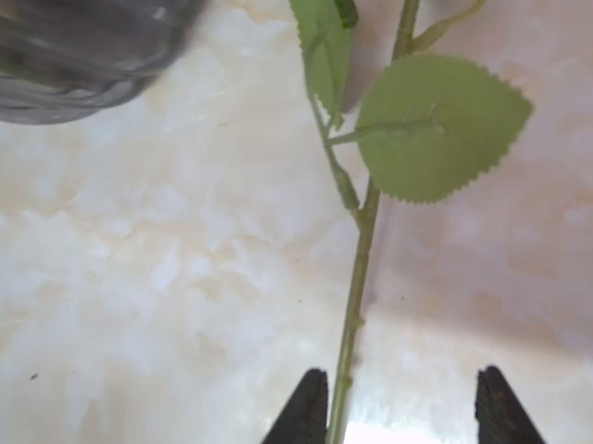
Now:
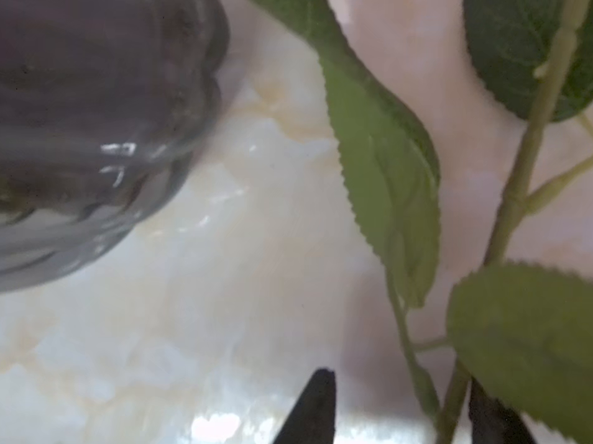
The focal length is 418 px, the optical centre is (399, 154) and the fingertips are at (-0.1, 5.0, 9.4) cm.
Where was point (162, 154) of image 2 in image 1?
[161, 17]
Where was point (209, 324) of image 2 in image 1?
[198, 171]
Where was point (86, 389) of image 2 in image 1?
[110, 228]
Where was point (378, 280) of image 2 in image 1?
[320, 126]
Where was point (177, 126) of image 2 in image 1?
[171, 0]
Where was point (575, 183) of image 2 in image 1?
[457, 29]
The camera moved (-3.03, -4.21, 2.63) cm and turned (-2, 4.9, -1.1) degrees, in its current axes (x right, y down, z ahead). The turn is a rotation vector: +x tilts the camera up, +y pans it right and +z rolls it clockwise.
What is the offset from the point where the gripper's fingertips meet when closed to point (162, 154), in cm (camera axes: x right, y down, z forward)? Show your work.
Same point in image 1: (161, 17)
Lens distortion: small
Without the rotation = (161, 17) rotated by (2, -4.9, 1.1) degrees = (111, -13)
Disparity in y = -13 − 154 = -167 px
Pixels from centre = -13 − 154 = -167 px
Depth = (focal length × move down − pixels from centre × move ahead) / disparity = (418 × (-4.21) − (-167) × 2.63) / (-167) = (-1759.78 − (-439.21)) / (-167) = -1320.57 / (-167) = 7.9 cm
Right of the camera = (x − centre x) × depth / focal length = (162 − 399) × 7.9 / 418 = -4.5 cm
Down from the camera = (y − centre y) × depth / focal length = (154 − 154) × 7.9 / 418 = 0.0 cm
Offset = (right, down, depth) − fingertips = (-4.5, 0.0, 7.9) − (-0.1, 5.0, 9.4) = (-4.4, -5.0, -1.5) cm
Would closing now pinch that exact spot? no
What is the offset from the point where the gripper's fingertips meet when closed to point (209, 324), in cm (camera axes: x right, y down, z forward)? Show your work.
Same point in image 1: (198, 171)
Lens distortion: small
Without the rotation = (198, 171) rotated by (2, -4.9, 1.1) degrees = (152, 152)
Disparity in y = 152 − 324 = -172 px
Pixels from centre = 152 − 154 = -2 px
Depth = (focal length × move down − pixels from centre × move ahead) / disparity = (418 × (-4.21) − (-2) × 2.63) / (-172) = (-1759.78 − (-5.26)) / (-172) = -1754.52 / (-172) = 10.2 cm
Right of the camera ≈ -4.6 cm
Down from the camera ≈ 3.9 cm
Offset = (right, down, depth) − fingertips = (-4.6, 3.9, 10.2) − (-0.1, 5.0, 9.4) = (-4.5, -1.1, 0.8) cm
Would closing now pinch that exact spot? maybe
